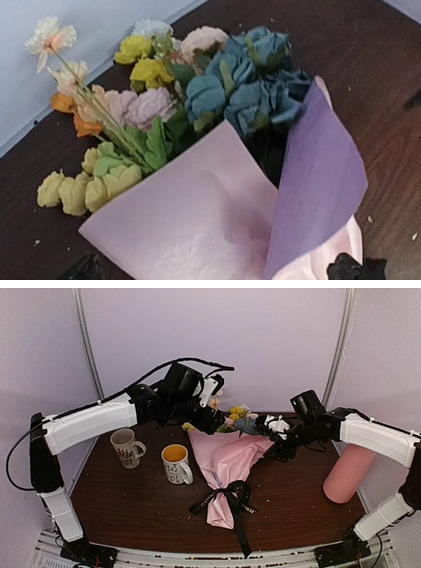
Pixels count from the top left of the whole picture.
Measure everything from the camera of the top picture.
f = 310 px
Q1. From the tips of the fingers, how far is it to the long stem at [103, 113]?
A1. 29.3 centimeters

